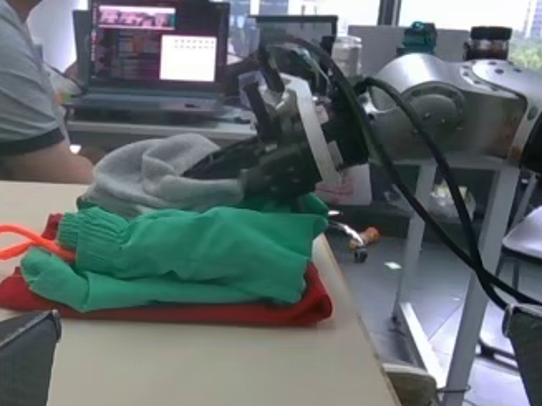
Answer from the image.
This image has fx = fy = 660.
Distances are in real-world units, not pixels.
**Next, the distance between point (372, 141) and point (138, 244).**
Approx. 0.163 metres.

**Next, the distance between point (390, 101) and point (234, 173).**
Approx. 0.114 metres.

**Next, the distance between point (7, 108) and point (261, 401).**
Approx. 0.755 metres.

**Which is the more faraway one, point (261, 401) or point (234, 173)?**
Point (234, 173).

